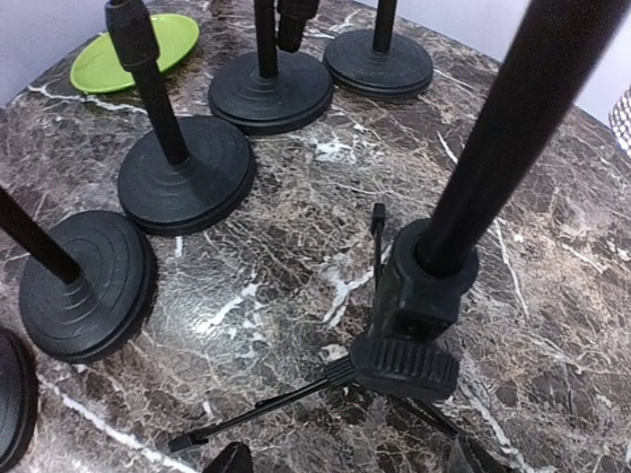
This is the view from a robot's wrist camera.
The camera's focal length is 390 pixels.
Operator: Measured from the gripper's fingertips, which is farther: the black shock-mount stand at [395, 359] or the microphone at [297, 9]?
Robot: microphone
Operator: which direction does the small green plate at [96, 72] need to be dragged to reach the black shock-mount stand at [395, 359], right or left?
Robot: right
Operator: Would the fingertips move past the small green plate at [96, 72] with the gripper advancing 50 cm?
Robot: Yes.
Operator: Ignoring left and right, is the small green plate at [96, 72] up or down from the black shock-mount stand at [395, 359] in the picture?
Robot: up
